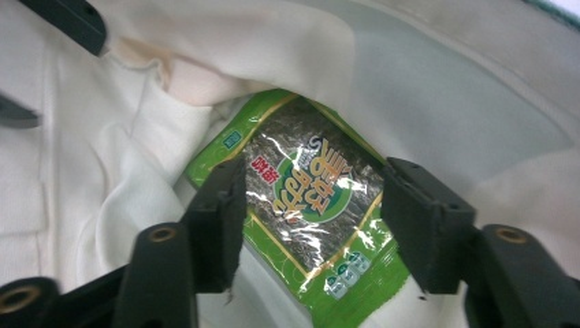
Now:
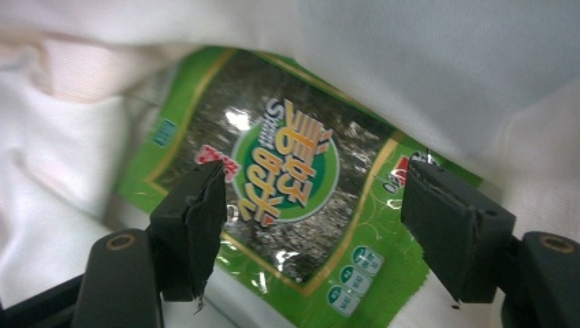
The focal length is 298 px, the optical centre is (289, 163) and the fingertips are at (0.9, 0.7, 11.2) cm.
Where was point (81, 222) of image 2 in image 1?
[162, 184]
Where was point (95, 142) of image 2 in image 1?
[188, 133]
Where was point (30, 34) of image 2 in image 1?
[163, 52]
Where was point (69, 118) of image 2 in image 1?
[176, 112]
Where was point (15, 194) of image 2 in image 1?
[126, 154]
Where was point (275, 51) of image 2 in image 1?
[326, 104]
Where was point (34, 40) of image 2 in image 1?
[165, 56]
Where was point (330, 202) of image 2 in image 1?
[340, 217]
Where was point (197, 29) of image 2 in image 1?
[281, 78]
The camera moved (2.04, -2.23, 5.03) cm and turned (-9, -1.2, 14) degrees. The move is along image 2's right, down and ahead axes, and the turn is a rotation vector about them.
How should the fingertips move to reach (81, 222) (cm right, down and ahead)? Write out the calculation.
Match in image 1: (162, 184)
Lens distortion: small
With the camera's turn undone = (162, 184) rotated by (9, 1.2, -14) degrees = (173, 167)
Parallax in x = 173 - 81 = 92 px
Pixels from centre = 173 - 289 = -116 px
Depth = (focal length * move right - pixels from centre * move ahead) / parallax = (298 * 2.04 - (-116) * 5.03) / 92 = (607.92 - (-583.48)) / 92 = 1191.4 / 92 = 13.0 cm
Right of the camera = (x - centre x) * depth / focal length = (81 - 289) * 13.0 / 298 = -9.1 cm
Down from the camera = (y - centre y) * depth / focal length = (222 - 163) * 13.0 / 298 = 2.6 cm
Offset = (right, down, depth) - fingertips = (-9.1, 2.6, 13.0) - (0.9, 0.7, 11.2) = (-10.0, 1.9, 1.8) cm
Between the fingers? no
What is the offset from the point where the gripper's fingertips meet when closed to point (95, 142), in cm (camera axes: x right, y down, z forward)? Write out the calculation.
Match in image 1: (188, 133)
Lens distortion: small
With the camera's turn undone = (188, 133) rotated by (9, 1.2, -14) degrees = (183, 111)
Parallax in x = 183 - 95 = 88 px
Pixels from centre = 183 - 289 = -106 px
Depth = (focal length * move right - pixels from centre * move ahead) / parallax = (298 * 2.04 - (-106) * 5.03) / 88 = (607.92 - (-533.18)) / 88 = 1141.1 / 88 = 13.0 cm
Right of the camera = (x - centre x) * depth / focal length = (95 - 289) * 13.0 / 298 = -8.5 cm
Down from the camera = (y - centre y) * depth / focal length = (142 - 163) * 13.0 / 298 = -0.9 cm
Offset = (right, down, depth) - fingertips = (-8.5, -0.9, 13.0) - (0.9, 0.7, 11.2) = (-9.4, -1.6, 1.8) cm
Between the fingers? no
